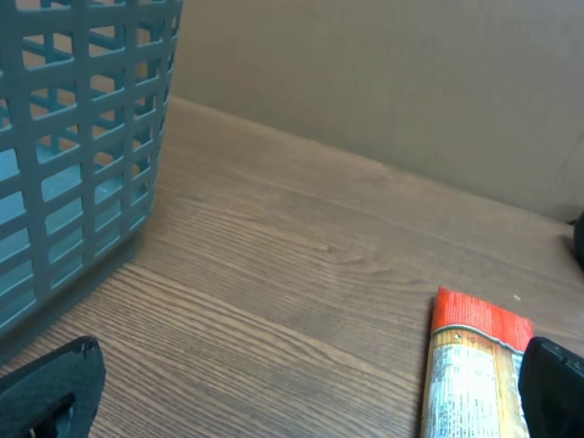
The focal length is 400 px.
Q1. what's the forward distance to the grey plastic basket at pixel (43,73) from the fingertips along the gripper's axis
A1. About 11.0 centimetres along the axis.

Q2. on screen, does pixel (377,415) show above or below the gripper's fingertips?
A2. Pixel (377,415) appears below the gripper's fingertips in the 2D image.

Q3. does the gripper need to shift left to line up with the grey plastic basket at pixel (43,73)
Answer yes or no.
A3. yes

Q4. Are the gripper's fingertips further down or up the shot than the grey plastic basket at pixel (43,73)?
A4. In the shot, the gripper's fingertips appear further down.

